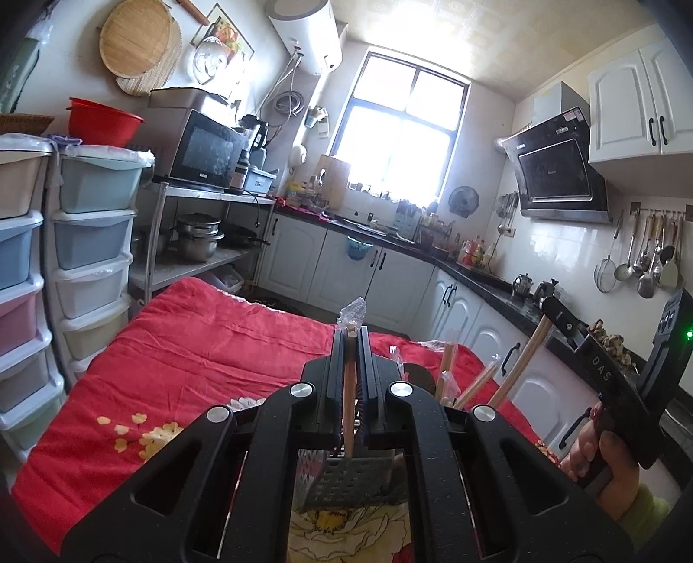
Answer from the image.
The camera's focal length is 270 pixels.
pixel x=460, y=143 camera distance (cm):
221
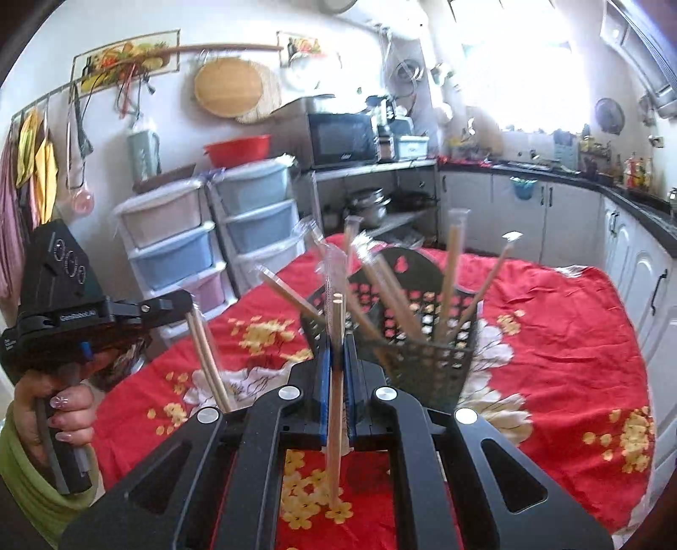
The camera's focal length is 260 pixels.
pixel x=358, y=185 camera distance (cm):
174
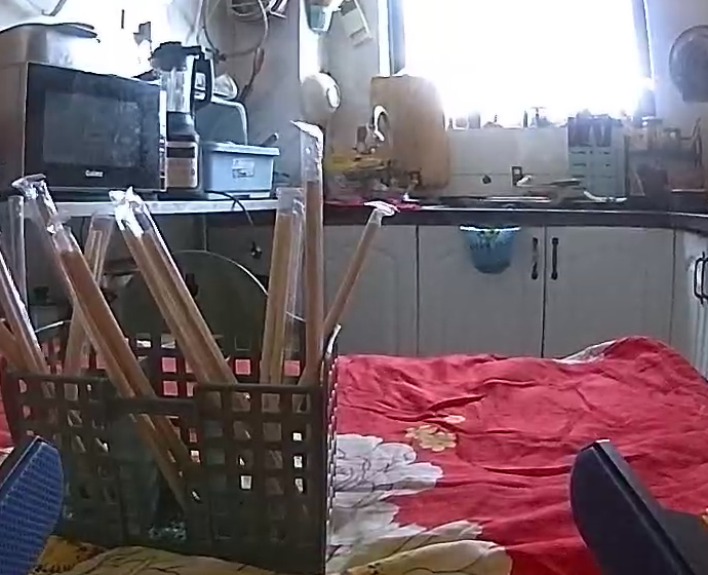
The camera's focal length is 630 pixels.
pixel x=354, y=60 camera distance (cm):
258
